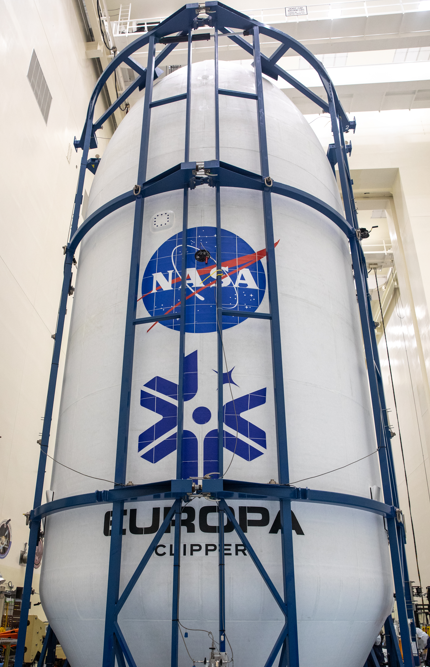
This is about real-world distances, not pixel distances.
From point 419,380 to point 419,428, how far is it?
2.62 meters

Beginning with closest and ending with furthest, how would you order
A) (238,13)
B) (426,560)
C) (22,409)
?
(238,13)
(22,409)
(426,560)

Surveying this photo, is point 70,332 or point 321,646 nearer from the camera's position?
point 321,646

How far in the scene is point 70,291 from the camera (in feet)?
29.4

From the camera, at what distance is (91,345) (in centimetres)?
725

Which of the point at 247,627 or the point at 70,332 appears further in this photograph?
the point at 70,332

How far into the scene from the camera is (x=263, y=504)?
5.59 metres

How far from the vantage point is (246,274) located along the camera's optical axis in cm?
676

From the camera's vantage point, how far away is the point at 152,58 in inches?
357

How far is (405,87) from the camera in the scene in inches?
792

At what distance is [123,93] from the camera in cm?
1054

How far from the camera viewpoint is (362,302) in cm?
788

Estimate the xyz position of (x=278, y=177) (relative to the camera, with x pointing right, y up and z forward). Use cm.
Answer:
(99, 242, 784)

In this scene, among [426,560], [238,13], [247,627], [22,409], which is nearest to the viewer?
[247,627]

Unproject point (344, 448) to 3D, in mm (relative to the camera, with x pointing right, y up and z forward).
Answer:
(1640, -1450, 6418)

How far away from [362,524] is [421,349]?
1651 cm

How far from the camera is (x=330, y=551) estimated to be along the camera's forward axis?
222 inches

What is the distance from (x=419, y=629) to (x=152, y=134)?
46.6 feet

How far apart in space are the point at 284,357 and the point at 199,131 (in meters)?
4.02

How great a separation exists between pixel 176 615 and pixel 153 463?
5.20 feet

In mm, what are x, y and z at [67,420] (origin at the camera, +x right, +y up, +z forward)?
(-2097, -1237, 7192)

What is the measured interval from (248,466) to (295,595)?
1.39 meters

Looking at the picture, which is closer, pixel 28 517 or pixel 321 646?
pixel 321 646
